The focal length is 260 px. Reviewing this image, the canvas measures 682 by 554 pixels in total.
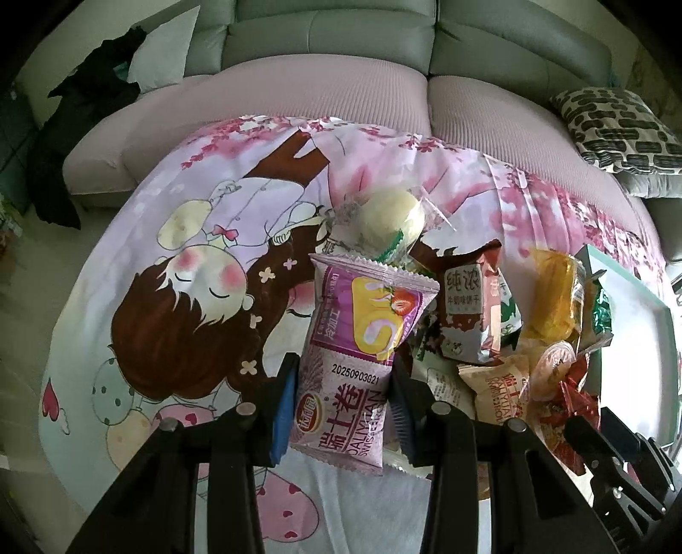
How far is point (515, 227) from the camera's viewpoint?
23.8 centimetres

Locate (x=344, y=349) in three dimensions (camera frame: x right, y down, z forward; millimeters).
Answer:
(2, 22, 102)

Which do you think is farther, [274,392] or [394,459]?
[394,459]

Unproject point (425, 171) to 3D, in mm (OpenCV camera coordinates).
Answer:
(100, -142, 270)

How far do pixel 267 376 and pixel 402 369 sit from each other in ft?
0.358

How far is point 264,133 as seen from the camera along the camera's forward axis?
30.7 centimetres

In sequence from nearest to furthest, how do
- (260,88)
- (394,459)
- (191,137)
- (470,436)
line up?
1. (470,436)
2. (394,459)
3. (191,137)
4. (260,88)

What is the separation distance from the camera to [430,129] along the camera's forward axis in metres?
0.408

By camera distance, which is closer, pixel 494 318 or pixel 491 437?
pixel 491 437

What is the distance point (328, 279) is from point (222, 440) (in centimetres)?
7.7

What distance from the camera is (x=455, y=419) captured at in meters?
0.070

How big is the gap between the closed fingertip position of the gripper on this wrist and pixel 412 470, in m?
0.092

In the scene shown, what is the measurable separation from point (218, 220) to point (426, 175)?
230mm

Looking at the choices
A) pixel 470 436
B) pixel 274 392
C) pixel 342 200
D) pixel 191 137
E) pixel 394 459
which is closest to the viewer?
pixel 470 436

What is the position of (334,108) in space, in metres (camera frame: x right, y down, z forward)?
(-0.009, -0.321, 0.373)

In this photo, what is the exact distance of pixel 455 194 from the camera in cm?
25.6

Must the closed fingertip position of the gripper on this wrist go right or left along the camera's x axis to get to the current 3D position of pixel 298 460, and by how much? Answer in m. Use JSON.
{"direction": "left", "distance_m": 0.028}

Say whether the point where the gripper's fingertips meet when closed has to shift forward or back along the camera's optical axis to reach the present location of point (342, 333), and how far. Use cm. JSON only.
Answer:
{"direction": "back", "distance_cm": 2.7}

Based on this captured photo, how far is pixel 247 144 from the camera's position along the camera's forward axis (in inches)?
11.57

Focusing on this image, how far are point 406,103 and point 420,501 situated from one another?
1.972 feet

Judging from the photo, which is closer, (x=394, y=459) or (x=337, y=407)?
(x=337, y=407)

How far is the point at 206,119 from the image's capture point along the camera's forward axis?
398 mm

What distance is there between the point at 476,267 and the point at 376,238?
8.1 centimetres

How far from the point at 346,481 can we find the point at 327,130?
389 mm

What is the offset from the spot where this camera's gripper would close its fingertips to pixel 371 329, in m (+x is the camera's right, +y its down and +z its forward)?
(0.013, -0.020, -0.026)

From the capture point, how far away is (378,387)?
9.9cm

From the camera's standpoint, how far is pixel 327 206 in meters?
0.239
